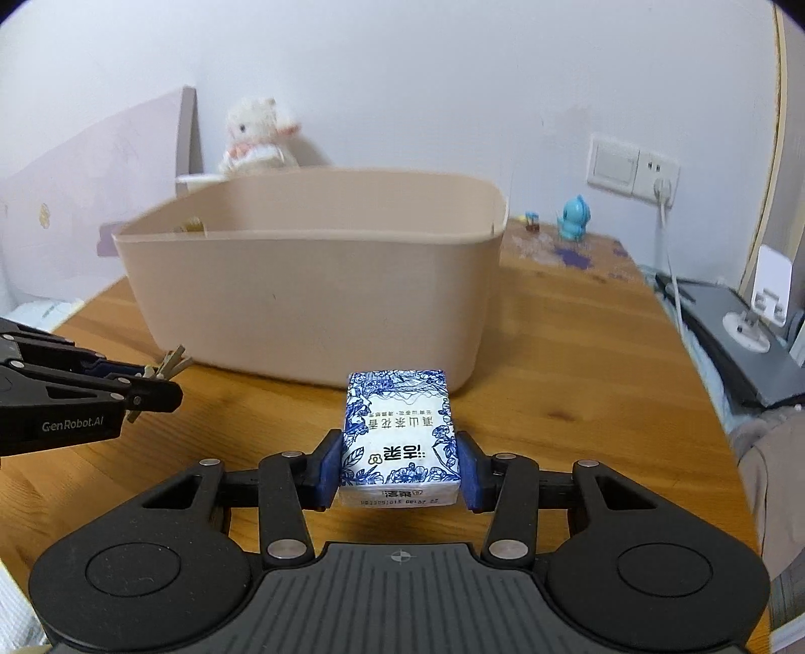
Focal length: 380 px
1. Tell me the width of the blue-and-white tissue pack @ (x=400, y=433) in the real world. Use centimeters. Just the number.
4.1
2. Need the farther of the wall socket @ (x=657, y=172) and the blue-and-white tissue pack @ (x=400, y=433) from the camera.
wall socket
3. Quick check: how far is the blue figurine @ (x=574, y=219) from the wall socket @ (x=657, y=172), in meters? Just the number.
0.204
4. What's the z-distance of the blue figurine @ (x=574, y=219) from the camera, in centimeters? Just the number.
52.0
